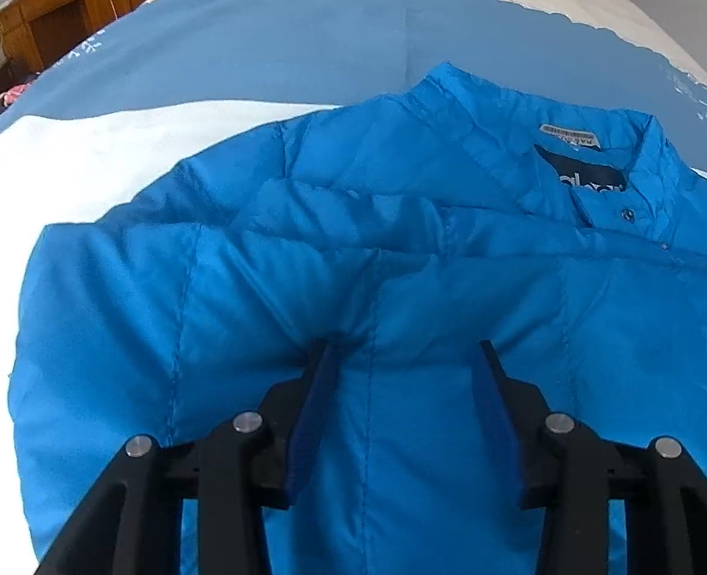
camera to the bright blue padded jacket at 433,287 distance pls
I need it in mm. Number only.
114
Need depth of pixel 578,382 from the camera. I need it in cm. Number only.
10.2
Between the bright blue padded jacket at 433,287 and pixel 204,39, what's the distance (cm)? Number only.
28.8
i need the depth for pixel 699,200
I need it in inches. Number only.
5.8
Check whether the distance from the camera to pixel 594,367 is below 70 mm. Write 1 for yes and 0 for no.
0
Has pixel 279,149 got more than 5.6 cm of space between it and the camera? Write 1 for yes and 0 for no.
1
